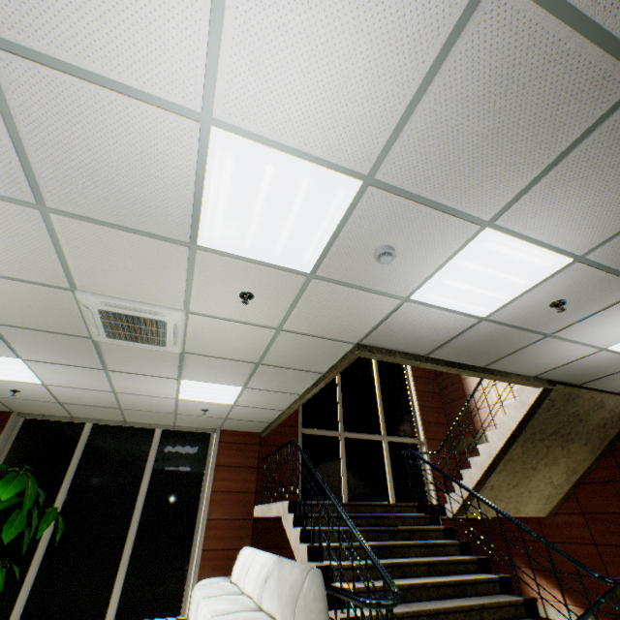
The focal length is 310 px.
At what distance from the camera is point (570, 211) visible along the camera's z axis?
86.0 inches

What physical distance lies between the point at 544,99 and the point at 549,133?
0.22 m

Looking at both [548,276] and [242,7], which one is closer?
[242,7]

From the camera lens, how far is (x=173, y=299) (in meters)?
3.05

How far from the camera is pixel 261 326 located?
3490mm

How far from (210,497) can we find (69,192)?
21.8ft

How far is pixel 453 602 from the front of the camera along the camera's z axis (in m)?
3.60

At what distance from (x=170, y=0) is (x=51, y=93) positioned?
807 millimetres

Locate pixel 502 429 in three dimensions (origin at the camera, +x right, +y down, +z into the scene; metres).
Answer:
(3.30, 2.05, 5.31)

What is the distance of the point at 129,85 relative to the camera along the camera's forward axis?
155 cm

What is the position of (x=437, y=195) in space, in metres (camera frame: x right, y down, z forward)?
(0.85, -0.77, 2.07)

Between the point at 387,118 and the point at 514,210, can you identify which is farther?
the point at 514,210

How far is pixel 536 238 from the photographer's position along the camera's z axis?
7.86 ft

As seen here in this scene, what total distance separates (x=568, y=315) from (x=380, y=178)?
2.80 m

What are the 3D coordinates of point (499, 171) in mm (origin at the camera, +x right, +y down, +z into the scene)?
(1182, -862, 1936)

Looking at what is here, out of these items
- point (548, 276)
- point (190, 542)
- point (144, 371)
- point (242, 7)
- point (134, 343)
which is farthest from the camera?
point (190, 542)

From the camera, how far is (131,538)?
5.92 m

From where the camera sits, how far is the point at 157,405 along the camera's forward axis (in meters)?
5.85

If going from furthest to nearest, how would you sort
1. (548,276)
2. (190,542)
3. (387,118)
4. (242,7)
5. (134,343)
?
(190,542)
(134,343)
(548,276)
(387,118)
(242,7)

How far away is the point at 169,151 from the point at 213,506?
23.1 feet

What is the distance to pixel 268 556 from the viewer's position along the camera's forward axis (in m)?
4.26

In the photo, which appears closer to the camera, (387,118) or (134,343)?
(387,118)

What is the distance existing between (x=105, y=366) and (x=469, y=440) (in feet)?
30.5
